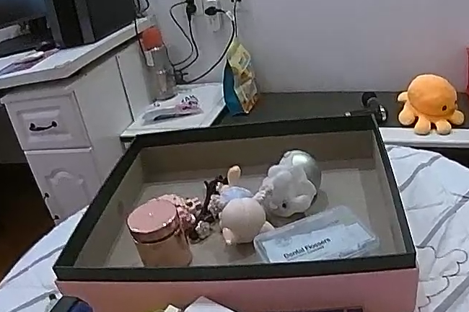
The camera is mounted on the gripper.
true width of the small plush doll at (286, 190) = 5.0 cm
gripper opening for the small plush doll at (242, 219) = 4.1 cm
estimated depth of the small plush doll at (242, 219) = 38.8 cm
